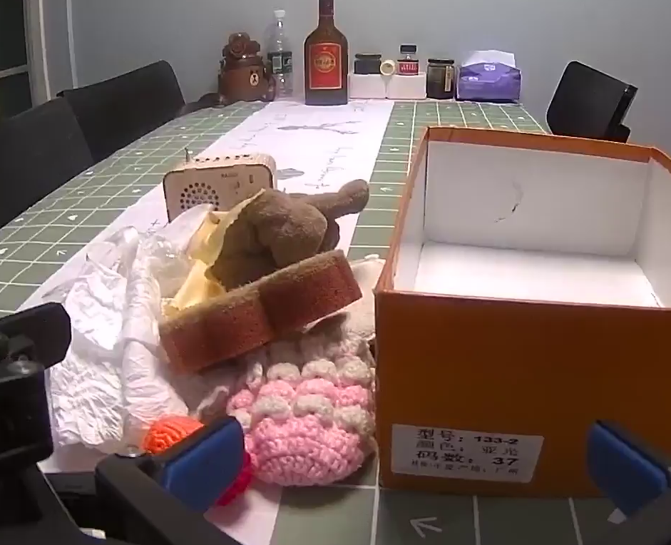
Depth comparison between the surface at (629, 353) and the surface at (98, 6): which is farther? the surface at (98, 6)
Give me the direct distance from the surface at (98, 6) to the surface at (629, 353). 1.565 m
Find the depth of the surface at (296, 177). 0.700 m
The surface at (531, 427) — depth? 0.216 m
